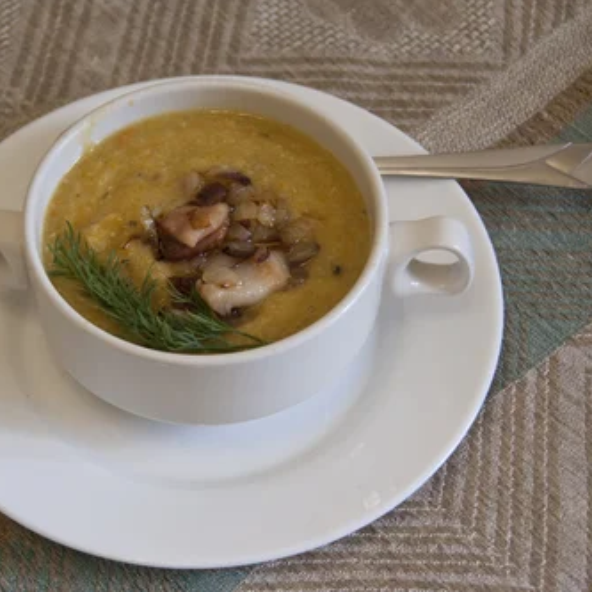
How long does the fresh dill sprig at (141, 304) measure from end to end? Reply in plain English.
=> I'd guess 6.8 cm.
What distance is the white ceramic soup bowl at (223, 370) from the camera at? Reply in plain English.
=> Its depth is about 51.4 cm.
Quick one: depth of the metal spoon at (521, 166)? Reply in plain English.
=> The depth is 61.7 cm.
